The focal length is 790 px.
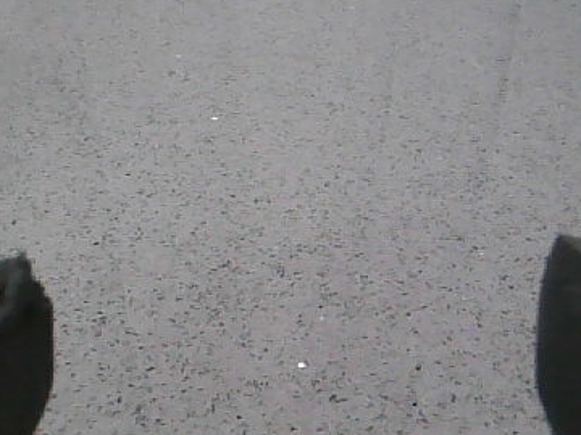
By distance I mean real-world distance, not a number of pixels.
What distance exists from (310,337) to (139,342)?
0.243ft

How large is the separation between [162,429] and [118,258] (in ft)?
0.355

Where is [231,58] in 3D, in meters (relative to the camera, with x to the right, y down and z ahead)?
(-0.045, -0.120, 0.593)

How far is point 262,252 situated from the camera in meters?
0.404

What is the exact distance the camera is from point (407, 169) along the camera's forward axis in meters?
0.472

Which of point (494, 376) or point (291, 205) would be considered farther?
point (291, 205)

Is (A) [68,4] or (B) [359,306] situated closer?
(B) [359,306]

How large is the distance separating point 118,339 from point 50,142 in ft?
0.597

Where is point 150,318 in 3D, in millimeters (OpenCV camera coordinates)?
(-62, 45, 363)

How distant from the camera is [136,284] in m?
0.381

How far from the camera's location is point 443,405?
1.066 ft

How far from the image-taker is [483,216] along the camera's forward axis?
17.05 inches

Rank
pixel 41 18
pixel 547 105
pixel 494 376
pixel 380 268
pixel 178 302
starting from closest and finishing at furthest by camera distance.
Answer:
pixel 494 376 → pixel 178 302 → pixel 380 268 → pixel 547 105 → pixel 41 18

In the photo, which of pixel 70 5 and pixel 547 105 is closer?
pixel 547 105

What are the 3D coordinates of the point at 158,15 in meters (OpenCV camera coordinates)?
(-0.111, -0.171, 0.661)

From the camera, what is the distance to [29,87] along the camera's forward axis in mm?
544

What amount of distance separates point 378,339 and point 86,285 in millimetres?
138

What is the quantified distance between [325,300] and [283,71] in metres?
0.251

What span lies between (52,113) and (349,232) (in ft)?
0.729

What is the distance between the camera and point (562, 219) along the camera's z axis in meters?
0.432

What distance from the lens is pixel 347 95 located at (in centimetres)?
54.9

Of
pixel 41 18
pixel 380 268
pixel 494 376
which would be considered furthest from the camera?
pixel 41 18

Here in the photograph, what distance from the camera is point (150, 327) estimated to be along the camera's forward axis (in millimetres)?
357
